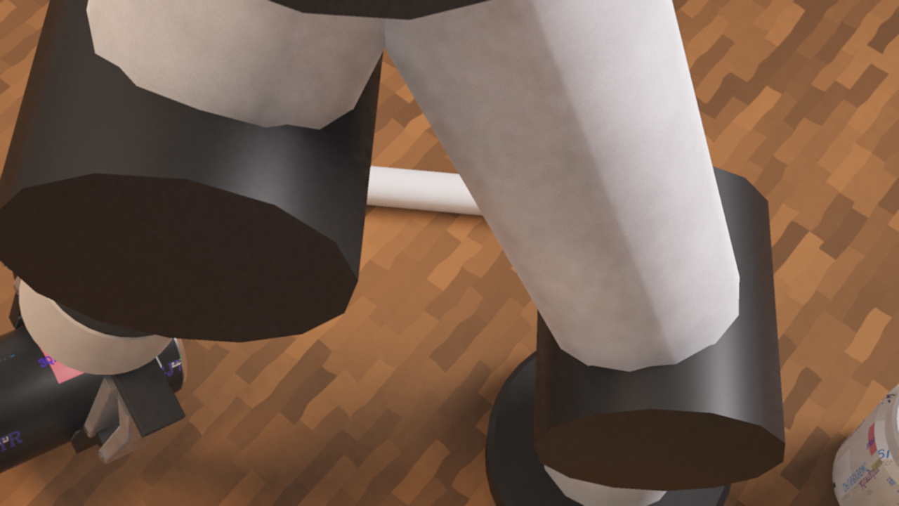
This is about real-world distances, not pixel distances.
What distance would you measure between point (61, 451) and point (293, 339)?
0.492 feet

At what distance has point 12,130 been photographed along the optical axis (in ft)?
2.660

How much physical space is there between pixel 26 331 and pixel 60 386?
3.8cm

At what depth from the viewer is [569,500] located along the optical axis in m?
0.661

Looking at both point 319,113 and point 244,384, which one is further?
point 244,384

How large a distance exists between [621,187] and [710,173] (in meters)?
0.071

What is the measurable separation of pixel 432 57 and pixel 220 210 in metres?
0.070

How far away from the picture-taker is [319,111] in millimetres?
331

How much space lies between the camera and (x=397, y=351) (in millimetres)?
739

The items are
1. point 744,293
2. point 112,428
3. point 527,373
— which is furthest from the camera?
point 527,373

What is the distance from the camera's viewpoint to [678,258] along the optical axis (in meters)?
0.418

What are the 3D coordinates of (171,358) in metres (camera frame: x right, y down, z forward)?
(-0.149, 0.057, 0.647)

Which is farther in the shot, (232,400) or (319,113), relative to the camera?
(232,400)

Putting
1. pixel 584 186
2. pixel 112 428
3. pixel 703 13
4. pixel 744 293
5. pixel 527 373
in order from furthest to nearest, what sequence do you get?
pixel 703 13 → pixel 527 373 → pixel 112 428 → pixel 744 293 → pixel 584 186

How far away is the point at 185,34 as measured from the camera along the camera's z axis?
11.78 inches

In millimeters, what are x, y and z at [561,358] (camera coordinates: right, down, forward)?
(47, 44, 505)

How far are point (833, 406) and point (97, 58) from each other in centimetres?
53.4

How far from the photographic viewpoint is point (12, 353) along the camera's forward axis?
0.610 m

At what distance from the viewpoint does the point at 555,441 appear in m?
0.510

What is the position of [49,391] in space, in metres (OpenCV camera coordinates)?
(-0.202, 0.070, 0.609)

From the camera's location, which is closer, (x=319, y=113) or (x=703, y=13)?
(x=319, y=113)

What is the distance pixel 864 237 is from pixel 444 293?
0.275 metres

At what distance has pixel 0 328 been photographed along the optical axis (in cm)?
74.3
